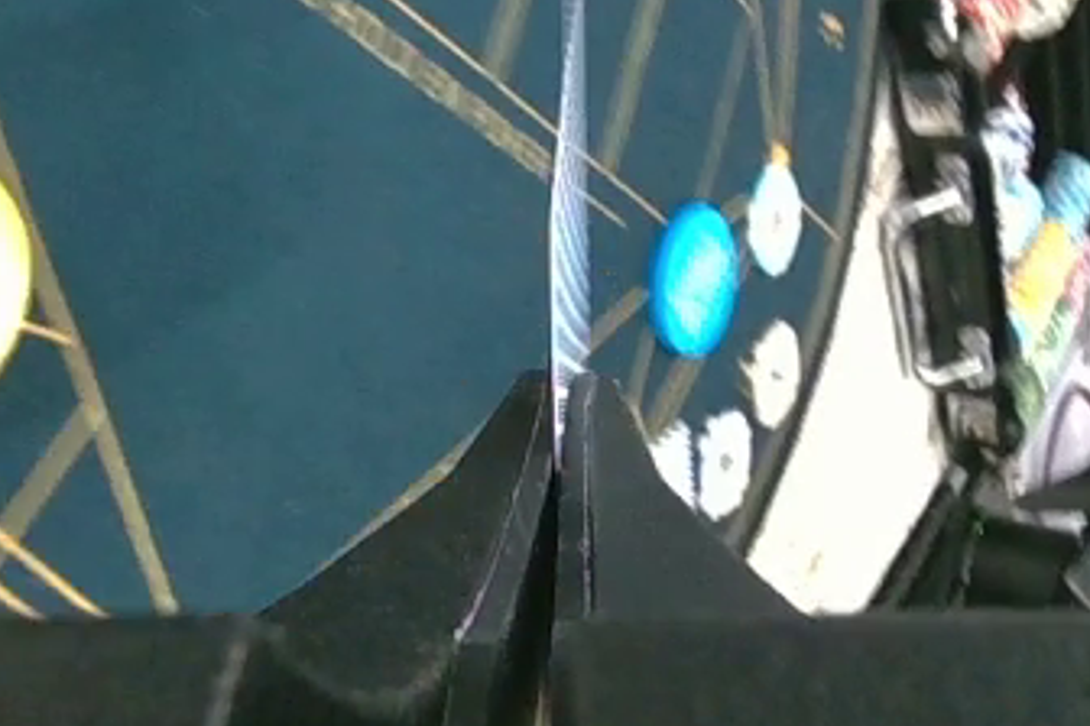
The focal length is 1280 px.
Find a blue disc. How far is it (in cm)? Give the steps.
Location: (692, 286)
Endpoints: (694, 202), (694, 358)
Apparent size = 358 - 202 = 156 px
Physical size: about 5.3 cm
Distance = focal length * physical size / apparent size = 1280 * 5.3 / 156 = 43.5 cm
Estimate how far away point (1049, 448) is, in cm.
90.3
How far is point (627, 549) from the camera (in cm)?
9.1
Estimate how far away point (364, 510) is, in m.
0.307
